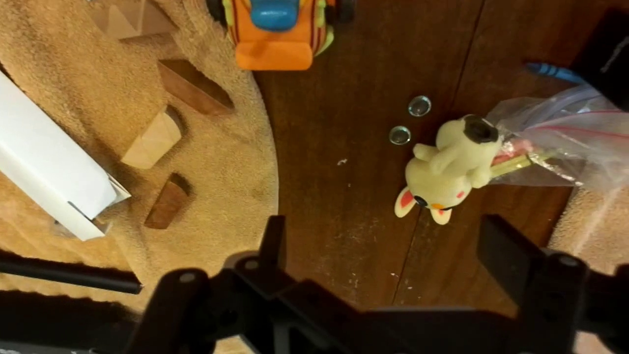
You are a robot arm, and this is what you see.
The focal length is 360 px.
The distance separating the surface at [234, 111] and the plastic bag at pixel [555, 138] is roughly 25 centimetres.
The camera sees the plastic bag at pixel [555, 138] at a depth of 27 centimetres.
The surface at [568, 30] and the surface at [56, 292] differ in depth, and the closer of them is the surface at [568, 30].
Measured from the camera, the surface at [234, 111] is 31 centimetres away.
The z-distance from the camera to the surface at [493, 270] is 15 centimetres.
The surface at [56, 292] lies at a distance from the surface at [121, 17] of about 43 centimetres.
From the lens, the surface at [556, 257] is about 12 centimetres away.
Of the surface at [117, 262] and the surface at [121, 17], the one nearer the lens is the surface at [121, 17].
